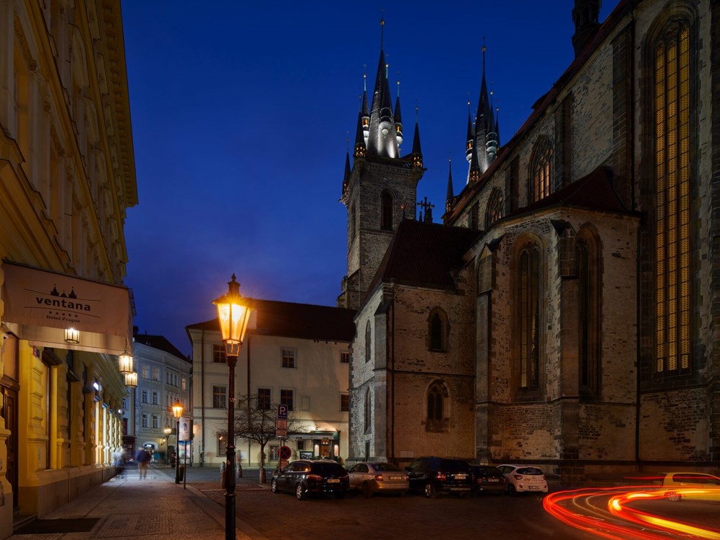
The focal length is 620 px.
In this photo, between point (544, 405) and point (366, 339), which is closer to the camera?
point (544, 405)

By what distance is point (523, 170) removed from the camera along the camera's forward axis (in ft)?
130

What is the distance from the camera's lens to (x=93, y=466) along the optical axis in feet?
74.7

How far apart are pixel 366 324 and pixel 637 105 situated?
63.5ft

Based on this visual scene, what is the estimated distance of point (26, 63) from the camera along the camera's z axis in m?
11.4

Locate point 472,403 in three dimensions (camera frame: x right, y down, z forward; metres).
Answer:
(6.16, 7.33, 33.75)

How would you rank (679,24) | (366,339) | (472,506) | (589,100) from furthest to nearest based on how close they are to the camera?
(366,339)
(589,100)
(679,24)
(472,506)

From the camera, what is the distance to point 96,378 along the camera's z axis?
22830mm

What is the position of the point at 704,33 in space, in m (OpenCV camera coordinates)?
(13.80, -9.47, 24.72)

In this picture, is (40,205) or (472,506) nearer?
(40,205)

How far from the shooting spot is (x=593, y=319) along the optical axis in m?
27.7

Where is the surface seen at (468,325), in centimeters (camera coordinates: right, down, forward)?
(615, 315, 3481)

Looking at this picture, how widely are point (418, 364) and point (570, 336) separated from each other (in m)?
9.38

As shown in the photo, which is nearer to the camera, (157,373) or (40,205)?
(40,205)

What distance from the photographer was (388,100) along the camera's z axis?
68266mm

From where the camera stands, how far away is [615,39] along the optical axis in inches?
1156

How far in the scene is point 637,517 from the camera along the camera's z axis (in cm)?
1266

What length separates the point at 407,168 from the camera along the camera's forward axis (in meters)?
66.8

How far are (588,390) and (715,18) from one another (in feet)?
51.7

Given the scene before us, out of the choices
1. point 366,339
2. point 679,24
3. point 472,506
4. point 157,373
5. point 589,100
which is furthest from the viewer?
point 157,373

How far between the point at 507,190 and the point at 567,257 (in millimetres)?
14725

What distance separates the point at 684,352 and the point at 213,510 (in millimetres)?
19484

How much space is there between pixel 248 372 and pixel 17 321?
37.8 m
